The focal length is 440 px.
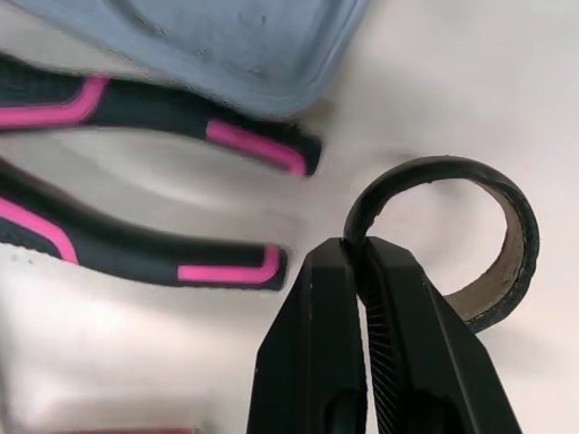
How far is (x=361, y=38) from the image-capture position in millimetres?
122

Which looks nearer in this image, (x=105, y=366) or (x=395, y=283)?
(x=395, y=283)

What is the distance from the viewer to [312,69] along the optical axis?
12.1 centimetres

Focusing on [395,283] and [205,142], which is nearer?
[395,283]

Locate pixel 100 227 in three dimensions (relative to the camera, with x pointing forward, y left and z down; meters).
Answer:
(0.125, 0.052, 0.003)

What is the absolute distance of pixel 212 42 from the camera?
118 mm

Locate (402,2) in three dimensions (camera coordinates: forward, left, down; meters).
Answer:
(0.120, -0.031, -0.059)

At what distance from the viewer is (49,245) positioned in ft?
0.40

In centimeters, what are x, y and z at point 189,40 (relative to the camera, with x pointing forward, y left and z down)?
(11.7, 2.6, -4.6)

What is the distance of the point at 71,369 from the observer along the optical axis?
0.478 ft

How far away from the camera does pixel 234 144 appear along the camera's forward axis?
120 mm

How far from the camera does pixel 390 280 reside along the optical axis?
0.247ft

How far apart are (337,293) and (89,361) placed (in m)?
0.11

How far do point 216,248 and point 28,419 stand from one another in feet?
0.28

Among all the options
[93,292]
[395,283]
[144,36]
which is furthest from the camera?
[93,292]

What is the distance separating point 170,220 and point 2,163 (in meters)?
0.05

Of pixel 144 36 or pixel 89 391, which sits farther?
pixel 89 391

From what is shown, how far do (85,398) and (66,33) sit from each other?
4.42 inches

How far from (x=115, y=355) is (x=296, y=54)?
0.11m

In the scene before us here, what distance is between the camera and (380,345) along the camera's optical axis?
7.2 centimetres

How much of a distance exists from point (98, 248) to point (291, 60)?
73 millimetres

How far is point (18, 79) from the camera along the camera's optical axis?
0.11 meters

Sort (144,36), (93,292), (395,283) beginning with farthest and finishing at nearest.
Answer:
(93,292)
(144,36)
(395,283)
